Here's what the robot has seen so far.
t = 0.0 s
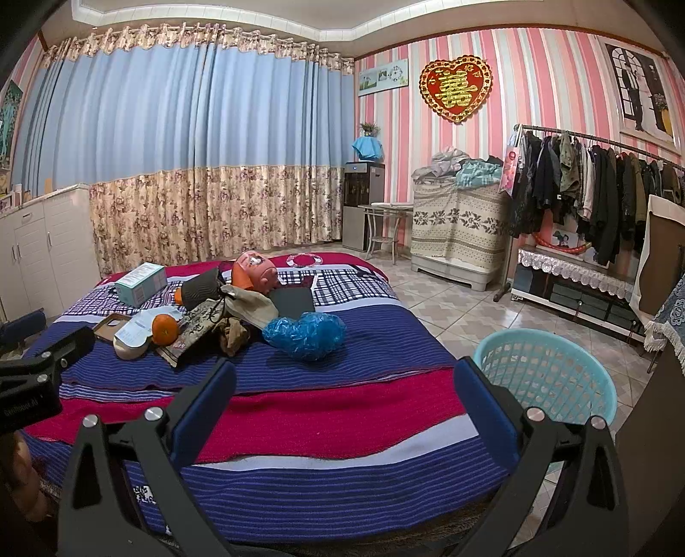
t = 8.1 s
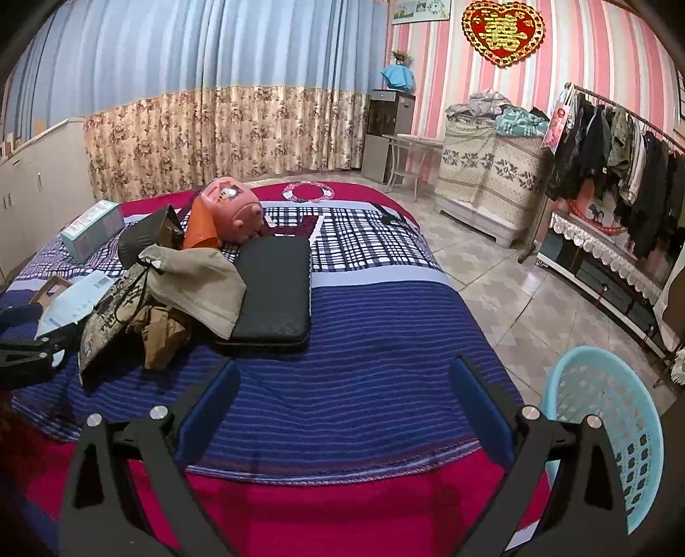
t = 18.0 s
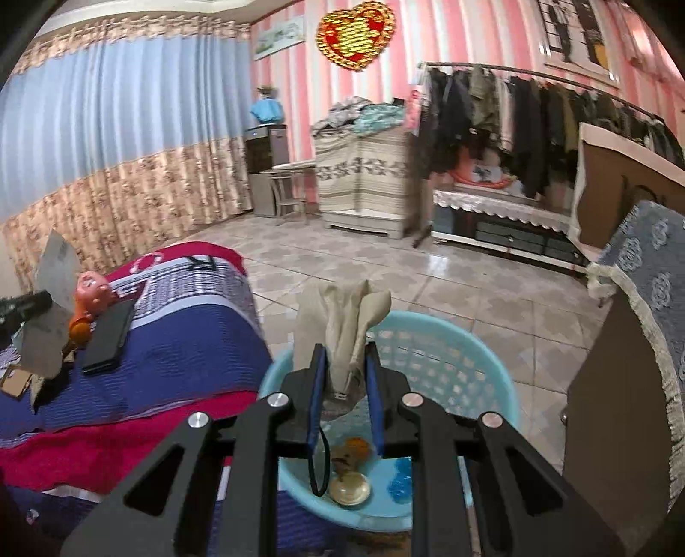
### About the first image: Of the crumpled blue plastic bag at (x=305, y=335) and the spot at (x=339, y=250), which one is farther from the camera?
The spot at (x=339, y=250) is further.

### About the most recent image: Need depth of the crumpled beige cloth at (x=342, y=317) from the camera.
I'd estimate 0.13 metres.

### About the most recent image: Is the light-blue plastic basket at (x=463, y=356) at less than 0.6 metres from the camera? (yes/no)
Yes

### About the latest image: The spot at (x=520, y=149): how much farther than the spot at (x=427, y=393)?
It's 0.80 metres farther away.

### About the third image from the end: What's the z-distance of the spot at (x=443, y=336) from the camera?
Looks like 1.30 metres.

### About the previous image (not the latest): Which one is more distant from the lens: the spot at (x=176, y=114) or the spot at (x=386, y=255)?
The spot at (x=176, y=114) is the more distant one.

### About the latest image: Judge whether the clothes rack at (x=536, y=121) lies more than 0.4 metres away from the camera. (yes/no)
Yes

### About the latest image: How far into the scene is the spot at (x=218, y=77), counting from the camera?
Somewhere near 2.00 metres.

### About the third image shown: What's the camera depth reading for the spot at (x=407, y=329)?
That's 0.32 metres.

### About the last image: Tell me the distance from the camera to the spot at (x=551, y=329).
Looks like 0.94 metres.

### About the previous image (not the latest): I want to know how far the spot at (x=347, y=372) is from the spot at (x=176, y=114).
Approximately 2.40 metres.

